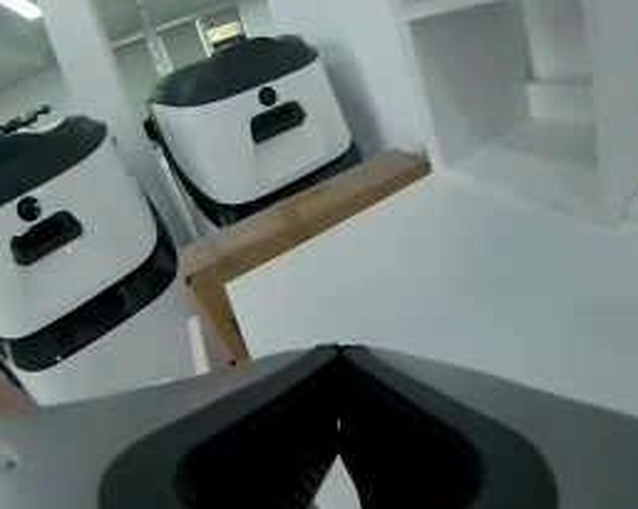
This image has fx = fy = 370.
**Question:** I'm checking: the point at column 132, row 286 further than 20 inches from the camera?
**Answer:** Yes

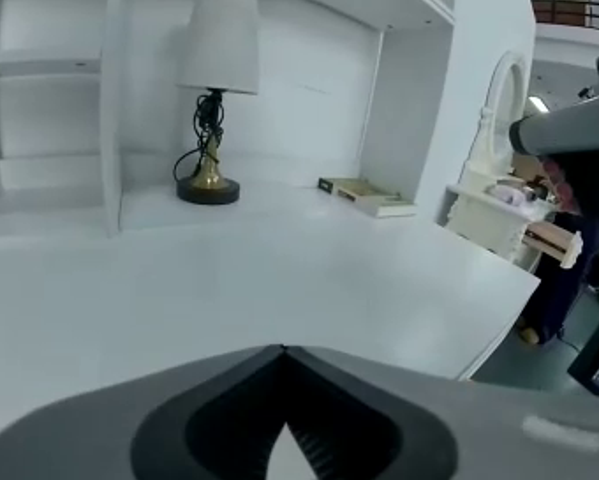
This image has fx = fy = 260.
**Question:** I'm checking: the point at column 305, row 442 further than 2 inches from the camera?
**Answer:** Yes

